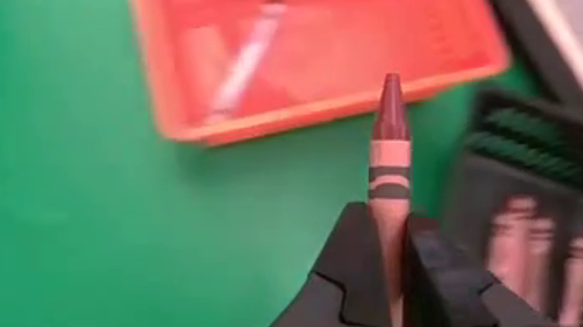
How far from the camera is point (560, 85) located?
0.303 m

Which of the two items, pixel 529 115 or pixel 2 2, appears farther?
pixel 2 2

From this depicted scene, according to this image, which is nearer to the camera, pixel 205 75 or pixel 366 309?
pixel 366 309

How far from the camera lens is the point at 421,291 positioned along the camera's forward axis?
3.06 inches

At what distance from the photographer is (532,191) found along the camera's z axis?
0.929ft

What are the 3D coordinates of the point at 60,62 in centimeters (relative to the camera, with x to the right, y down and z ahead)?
(-11.8, -5.2, 28.6)

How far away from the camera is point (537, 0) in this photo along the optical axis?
30.5 centimetres

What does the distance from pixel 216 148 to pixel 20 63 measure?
108 millimetres

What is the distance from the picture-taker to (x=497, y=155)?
0.928 feet

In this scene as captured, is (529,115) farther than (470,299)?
Yes

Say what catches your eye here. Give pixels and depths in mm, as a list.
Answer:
- brown-red crayon (387,170): 105 mm
- black tray (558,219): 279 mm

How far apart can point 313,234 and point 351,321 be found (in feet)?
0.703

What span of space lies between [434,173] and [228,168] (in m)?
0.111

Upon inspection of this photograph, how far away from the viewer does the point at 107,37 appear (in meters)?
0.292

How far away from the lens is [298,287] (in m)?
0.269

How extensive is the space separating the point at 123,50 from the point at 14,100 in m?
0.058

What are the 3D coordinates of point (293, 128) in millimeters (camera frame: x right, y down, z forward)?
(2, -19, 289)

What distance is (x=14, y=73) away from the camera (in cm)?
28.3
